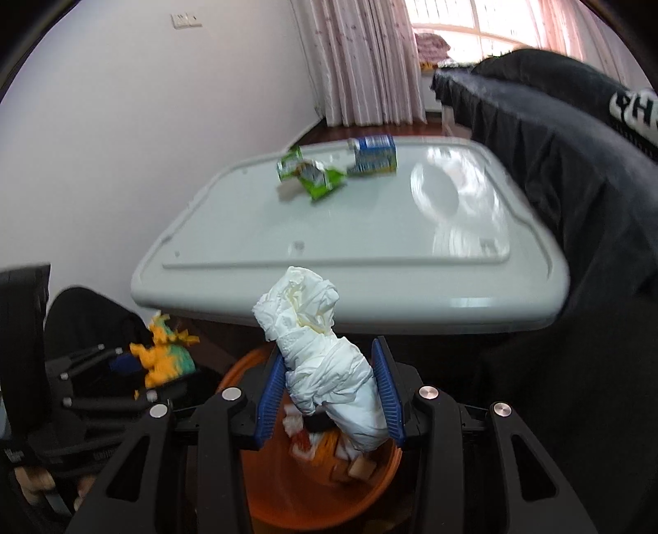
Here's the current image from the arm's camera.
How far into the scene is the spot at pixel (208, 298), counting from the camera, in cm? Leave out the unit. 27.8
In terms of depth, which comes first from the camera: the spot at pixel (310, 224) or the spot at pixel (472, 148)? spot at pixel (310, 224)
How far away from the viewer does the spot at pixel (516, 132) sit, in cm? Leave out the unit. 27.7
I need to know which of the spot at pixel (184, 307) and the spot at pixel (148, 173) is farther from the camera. spot at pixel (148, 173)
